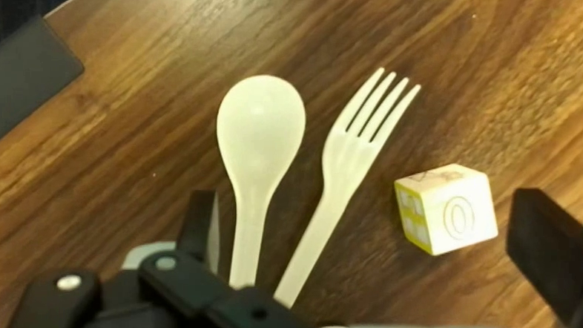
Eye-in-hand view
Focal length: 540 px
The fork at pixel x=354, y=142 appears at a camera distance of 24cm.
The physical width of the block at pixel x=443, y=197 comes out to 4cm.
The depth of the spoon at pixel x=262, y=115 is 23cm.
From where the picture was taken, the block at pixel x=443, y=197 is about 23cm away.
